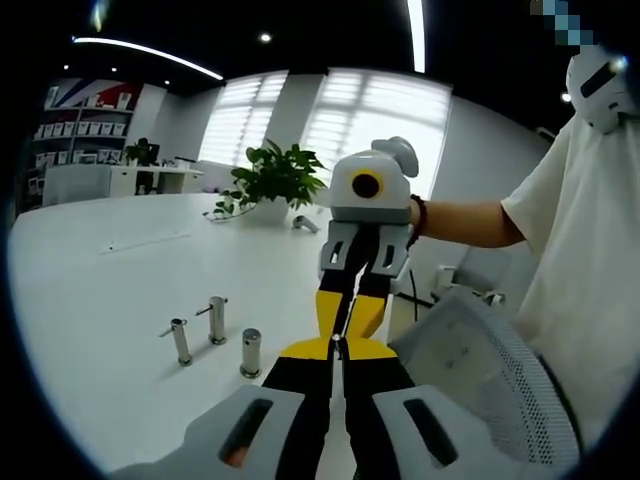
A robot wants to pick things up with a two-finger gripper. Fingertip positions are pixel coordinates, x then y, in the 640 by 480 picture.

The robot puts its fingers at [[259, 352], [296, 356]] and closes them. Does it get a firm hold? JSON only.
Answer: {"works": false, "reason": "finger_hits_object"}

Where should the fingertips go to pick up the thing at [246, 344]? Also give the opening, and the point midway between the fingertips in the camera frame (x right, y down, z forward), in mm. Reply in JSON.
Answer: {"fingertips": [[231, 349], [269, 355]], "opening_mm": 43, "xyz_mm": [-92, 119, 197]}

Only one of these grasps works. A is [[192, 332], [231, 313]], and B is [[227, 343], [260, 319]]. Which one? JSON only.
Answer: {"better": "A", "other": "misses"}

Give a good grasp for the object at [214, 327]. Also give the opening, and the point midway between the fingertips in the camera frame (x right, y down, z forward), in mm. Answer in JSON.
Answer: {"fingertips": [[204, 307], [229, 334]], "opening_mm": 60, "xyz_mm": [-148, 95, 223]}

